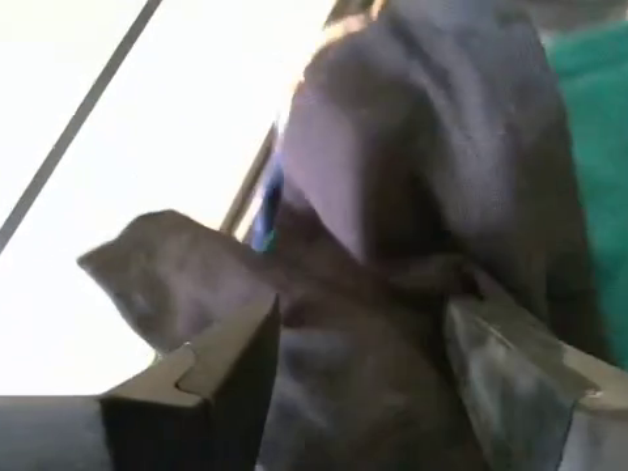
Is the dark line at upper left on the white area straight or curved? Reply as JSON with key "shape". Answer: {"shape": "straight"}
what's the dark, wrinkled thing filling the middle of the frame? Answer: a crumpled cloth
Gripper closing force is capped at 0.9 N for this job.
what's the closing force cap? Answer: 0.9 N
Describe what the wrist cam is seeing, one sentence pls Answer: A blurry close-up of a crumpled dark purple-grey cloth by the gripper's jaws, with a bright white surface on the left and something green on the right.
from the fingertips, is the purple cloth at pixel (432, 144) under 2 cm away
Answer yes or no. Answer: No
